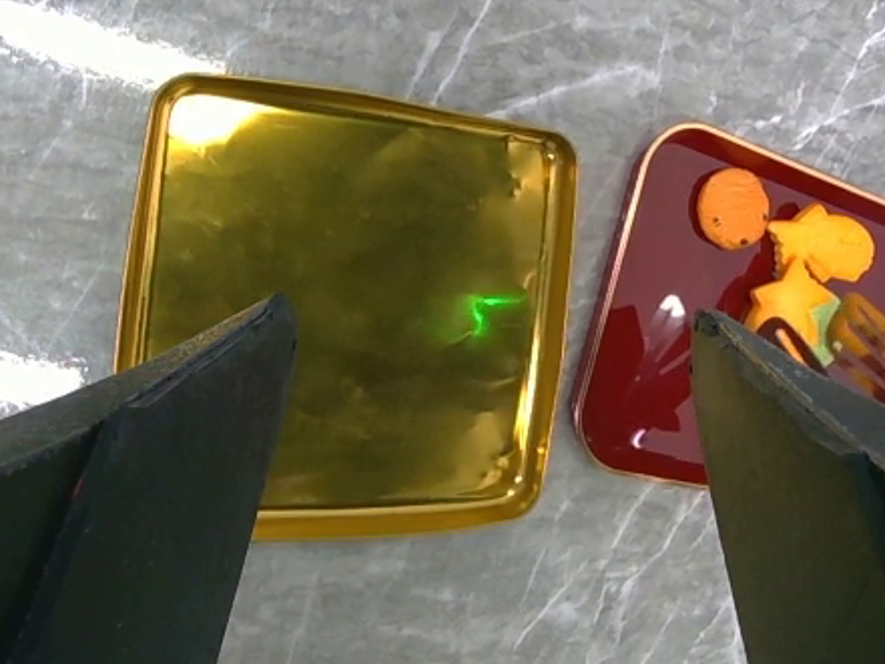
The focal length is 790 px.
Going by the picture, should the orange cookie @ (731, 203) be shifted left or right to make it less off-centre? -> Left
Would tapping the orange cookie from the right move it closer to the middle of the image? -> Yes
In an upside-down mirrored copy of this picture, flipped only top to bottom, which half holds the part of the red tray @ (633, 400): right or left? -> Right
